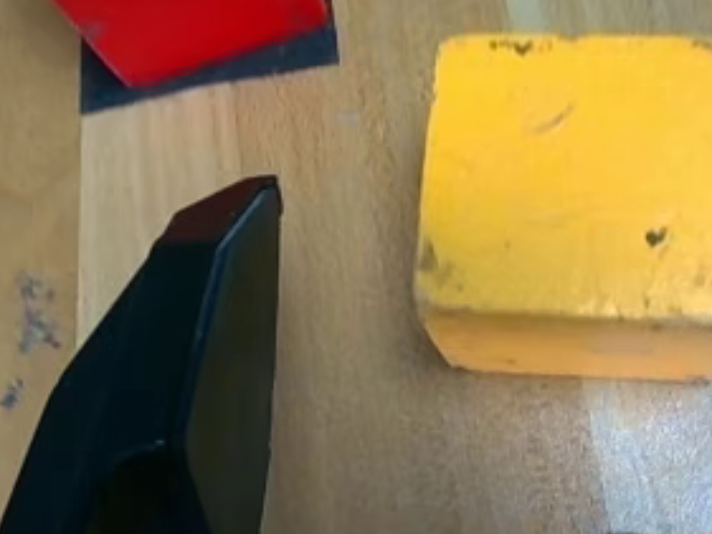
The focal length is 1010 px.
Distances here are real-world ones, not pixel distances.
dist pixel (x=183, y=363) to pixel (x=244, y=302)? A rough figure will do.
0.02 m.
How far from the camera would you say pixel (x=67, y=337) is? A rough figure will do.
0.18 m.
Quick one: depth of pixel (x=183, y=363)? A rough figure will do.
0.09 m.
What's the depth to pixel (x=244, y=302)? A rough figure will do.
0.11 m.
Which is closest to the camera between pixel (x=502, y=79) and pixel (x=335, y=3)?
Pixel (x=502, y=79).
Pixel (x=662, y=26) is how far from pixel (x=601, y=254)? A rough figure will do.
0.07 m.
